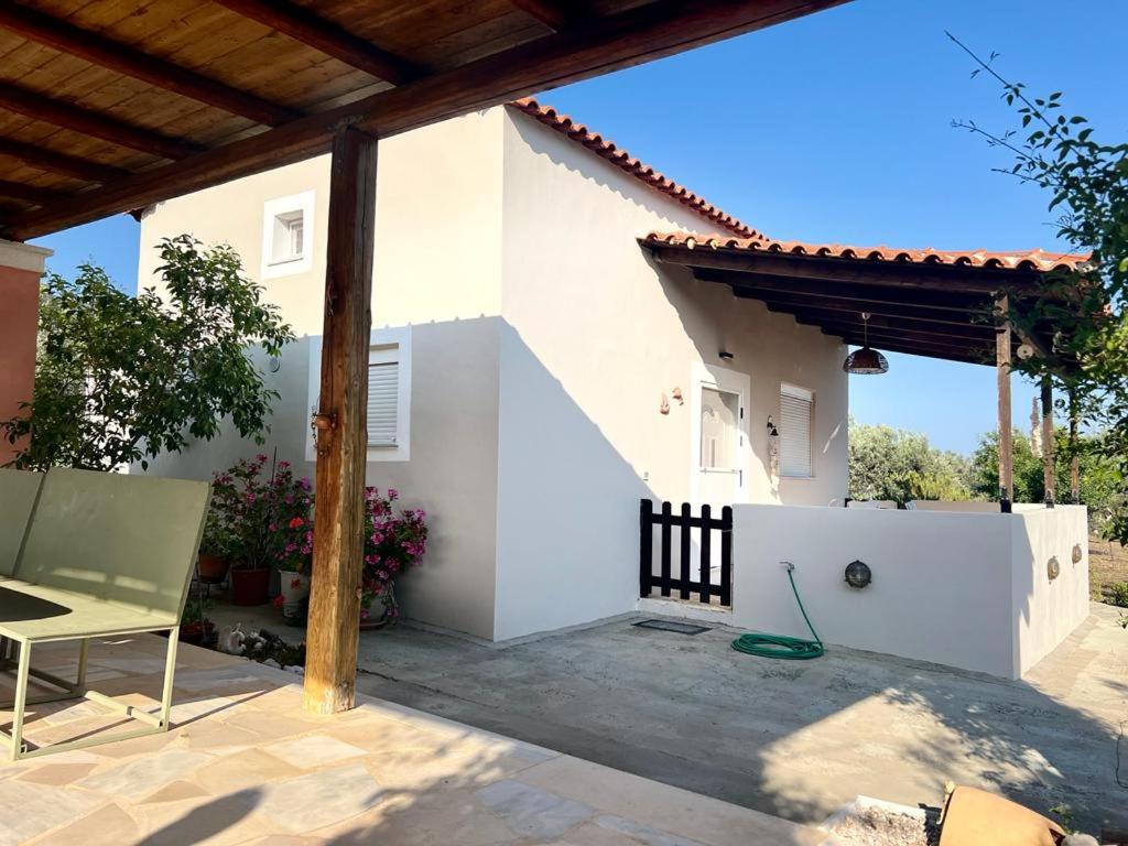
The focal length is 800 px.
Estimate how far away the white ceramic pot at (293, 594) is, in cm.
671.5
